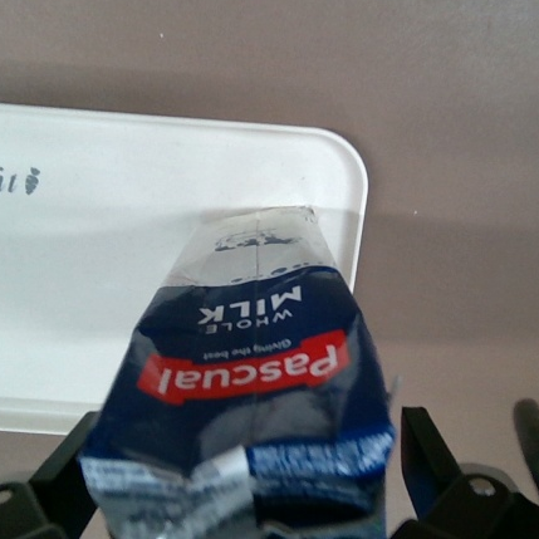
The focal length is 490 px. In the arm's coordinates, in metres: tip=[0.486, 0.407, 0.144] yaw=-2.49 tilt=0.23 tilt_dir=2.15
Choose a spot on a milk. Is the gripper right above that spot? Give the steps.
Milk: pixel (250, 376)
Spot straight below the gripper: (273, 259)
Offset right in the image: about 0.002 m
Offset up in the image: about 0.040 m (measured in the arm's xy plane; from this camera angle, the point appears below the landing spot)
Image right, in the arm's axes = (cos(yaw), sin(yaw)) = (cos(-2.49), sin(-2.49)) = (-0.795, -0.606)
Image up, in the arm's axes = (-sin(yaw), cos(yaw)) = (0.606, -0.795)
Move = offset right * image right + offset up * image up = 0.002 * (-0.795, -0.606) + 0.040 * (0.606, -0.795) = (0.023, -0.033) m
Goal = tip + move = (0.486, 0.407) + (0.023, -0.033) = (0.509, 0.374) m
Distance to move = sqrt(0.023^2 + (-0.033)^2) = 0.040 m
Lined up (within 0.02 m)? 0.040 >= 0.02, so no
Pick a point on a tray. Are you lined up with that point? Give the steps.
Tray: pixel (37, 277)
Spot straight below the gripper: (273, 259)
Offset right in the image: about -0.143 m
Offset up in the image: about -0.008 m
Image right, in the arm's axes = (cos(yaw), sin(yaw)) = (cos(-2.49), sin(-2.49)) = (-0.795, -0.606)
Image up, in the arm's axes = (-sin(yaw), cos(yaw)) = (0.606, -0.795)
Move = offset right * image right + offset up * image up = -0.143 * (-0.795, -0.606) + (-0.008) * (0.606, -0.795) = (0.109, 0.093) m
Goal = tip + move = (0.486, 0.407) + (0.109, 0.093) = (0.595, 0.500) m
Distance to move = sqrt(0.109^2 + 0.093^2) = 0.143 m
Lined up (within 0.02 m)? 0.143 >= 0.02, so no
